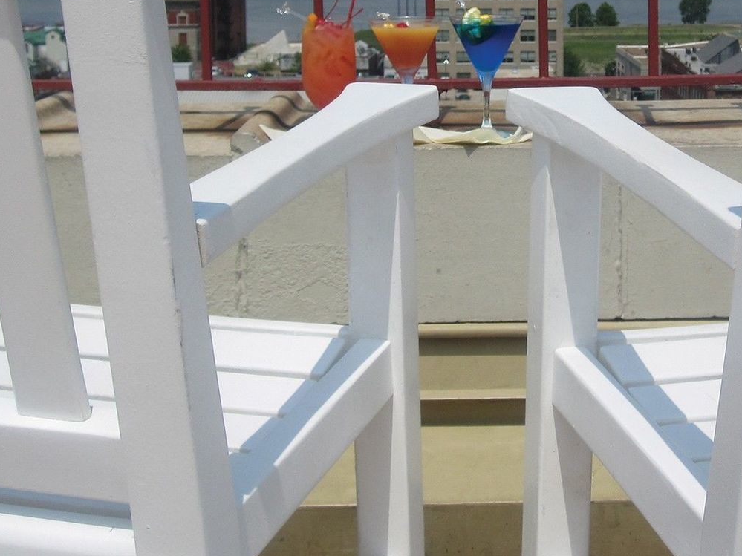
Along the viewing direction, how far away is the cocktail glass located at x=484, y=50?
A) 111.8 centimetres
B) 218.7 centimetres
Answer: B) 218.7 centimetres
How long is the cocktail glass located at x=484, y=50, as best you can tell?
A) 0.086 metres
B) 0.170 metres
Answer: B) 0.170 metres
